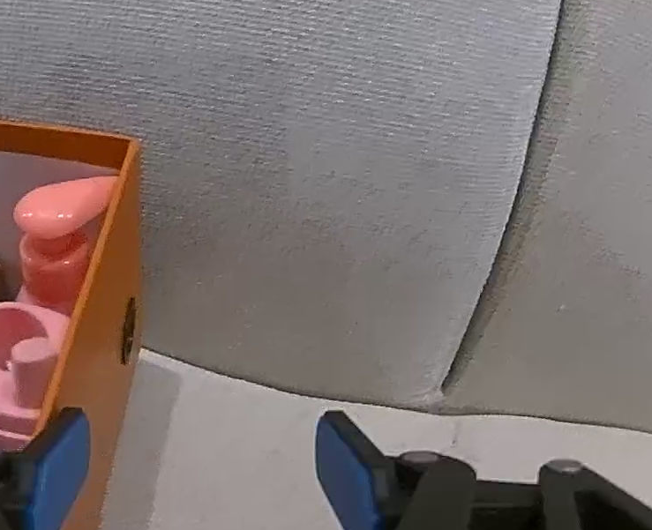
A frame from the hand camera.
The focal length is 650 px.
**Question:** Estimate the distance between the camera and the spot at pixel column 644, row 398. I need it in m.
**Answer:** Looks like 0.321 metres.

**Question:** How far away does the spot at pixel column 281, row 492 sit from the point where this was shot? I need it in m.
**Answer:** Somewhere near 0.280 metres.

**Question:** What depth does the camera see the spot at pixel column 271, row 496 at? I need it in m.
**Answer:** It's about 0.278 metres away.

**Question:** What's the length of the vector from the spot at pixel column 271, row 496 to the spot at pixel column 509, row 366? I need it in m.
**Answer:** Best guess: 0.130 metres.

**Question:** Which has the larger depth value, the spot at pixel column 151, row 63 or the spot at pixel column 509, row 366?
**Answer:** The spot at pixel column 509, row 366 is farther.

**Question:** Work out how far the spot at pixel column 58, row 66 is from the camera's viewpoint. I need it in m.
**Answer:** 0.241 metres from the camera.

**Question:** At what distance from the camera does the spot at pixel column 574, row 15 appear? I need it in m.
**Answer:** 0.233 metres or so.

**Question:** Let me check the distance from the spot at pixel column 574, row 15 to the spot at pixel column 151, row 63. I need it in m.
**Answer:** Roughly 0.165 metres in a straight line.

